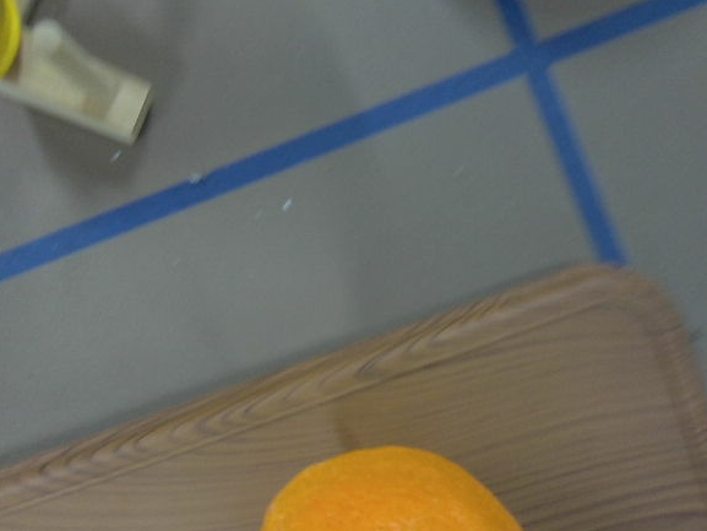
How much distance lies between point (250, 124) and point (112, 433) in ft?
0.405

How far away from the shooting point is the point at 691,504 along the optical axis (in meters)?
0.198

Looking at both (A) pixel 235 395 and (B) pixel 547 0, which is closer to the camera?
(A) pixel 235 395

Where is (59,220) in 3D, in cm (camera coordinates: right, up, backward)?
(-11.0, 1.7, -21.2)

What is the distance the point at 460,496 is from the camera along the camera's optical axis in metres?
0.139

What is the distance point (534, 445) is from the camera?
0.198 m

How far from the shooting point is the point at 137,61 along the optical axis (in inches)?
8.52

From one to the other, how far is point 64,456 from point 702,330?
236mm

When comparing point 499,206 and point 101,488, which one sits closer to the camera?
point 101,488

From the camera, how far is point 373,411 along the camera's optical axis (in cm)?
19.6

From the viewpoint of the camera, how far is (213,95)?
0.712ft

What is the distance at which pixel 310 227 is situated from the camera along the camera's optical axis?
0.215m

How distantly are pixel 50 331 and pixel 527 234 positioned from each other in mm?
182

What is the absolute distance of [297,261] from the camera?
213 millimetres

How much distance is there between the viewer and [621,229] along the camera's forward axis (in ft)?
0.714

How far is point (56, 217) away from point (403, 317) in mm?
135

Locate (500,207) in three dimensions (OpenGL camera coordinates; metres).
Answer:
(0.056, 0.022, -0.217)

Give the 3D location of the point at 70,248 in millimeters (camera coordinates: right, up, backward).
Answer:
(-106, 6, -211)

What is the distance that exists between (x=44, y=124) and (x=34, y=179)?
0.021m

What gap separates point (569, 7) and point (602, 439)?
6.41 inches

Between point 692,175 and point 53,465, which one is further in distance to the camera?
point 692,175
